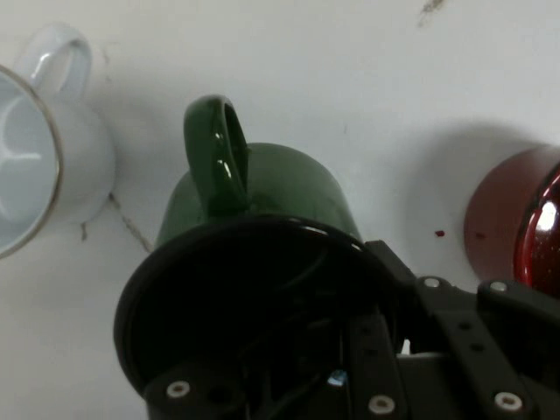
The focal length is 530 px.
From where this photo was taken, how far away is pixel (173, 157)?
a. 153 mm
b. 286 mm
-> b.
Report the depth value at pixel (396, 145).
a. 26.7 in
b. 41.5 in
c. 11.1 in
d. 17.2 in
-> c.
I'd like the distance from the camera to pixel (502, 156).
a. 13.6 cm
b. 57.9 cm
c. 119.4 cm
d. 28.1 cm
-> d.
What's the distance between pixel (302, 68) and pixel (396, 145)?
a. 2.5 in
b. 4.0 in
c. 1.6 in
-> a.
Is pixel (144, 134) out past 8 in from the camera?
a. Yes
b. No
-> a.
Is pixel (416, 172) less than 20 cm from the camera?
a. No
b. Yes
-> a.
